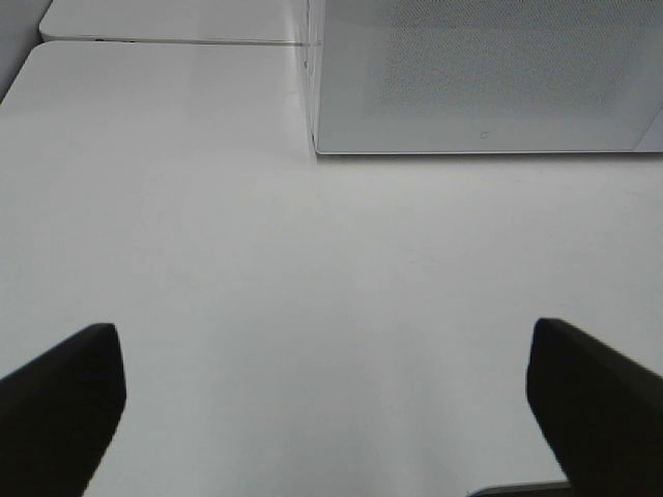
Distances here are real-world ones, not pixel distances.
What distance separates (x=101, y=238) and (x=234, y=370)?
0.179 metres

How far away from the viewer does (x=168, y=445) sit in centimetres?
33.7

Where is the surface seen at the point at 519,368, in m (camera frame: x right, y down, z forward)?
(0.141, 0.106, 0.382)

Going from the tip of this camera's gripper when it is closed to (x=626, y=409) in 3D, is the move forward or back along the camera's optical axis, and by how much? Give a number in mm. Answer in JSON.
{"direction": "back", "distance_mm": 33}

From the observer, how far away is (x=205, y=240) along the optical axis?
0.454m

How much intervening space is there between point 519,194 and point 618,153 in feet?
0.451

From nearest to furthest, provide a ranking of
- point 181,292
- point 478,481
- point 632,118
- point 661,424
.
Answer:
point 661,424 < point 478,481 < point 181,292 < point 632,118

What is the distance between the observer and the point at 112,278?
0.423 m

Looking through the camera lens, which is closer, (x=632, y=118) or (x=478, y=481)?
(x=478, y=481)

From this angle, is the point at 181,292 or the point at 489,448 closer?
the point at 489,448

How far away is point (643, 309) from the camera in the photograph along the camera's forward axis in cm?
42.0

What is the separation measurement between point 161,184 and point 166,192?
12mm

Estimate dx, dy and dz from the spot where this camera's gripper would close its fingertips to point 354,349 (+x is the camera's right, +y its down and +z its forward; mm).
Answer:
(19, 62, 267)

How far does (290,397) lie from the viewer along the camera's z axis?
1.186ft

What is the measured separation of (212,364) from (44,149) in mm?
312

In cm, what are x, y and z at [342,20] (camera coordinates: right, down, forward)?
(1.0, -16.3, 40.7)

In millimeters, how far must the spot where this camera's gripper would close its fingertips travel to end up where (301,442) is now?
248

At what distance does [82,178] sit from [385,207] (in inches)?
11.62

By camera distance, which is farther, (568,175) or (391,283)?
(568,175)

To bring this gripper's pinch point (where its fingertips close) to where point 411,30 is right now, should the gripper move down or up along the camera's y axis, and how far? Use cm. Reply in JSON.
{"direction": "up", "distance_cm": 19.2}

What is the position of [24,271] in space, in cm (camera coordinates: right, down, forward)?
(-25.1, 3.8, 42.5)

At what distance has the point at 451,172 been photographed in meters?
0.522

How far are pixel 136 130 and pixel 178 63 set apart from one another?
136 millimetres

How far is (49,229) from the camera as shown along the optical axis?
456 mm

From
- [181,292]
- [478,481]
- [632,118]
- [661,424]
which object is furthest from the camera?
[632,118]

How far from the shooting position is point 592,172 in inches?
20.83

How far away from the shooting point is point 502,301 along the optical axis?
420 mm
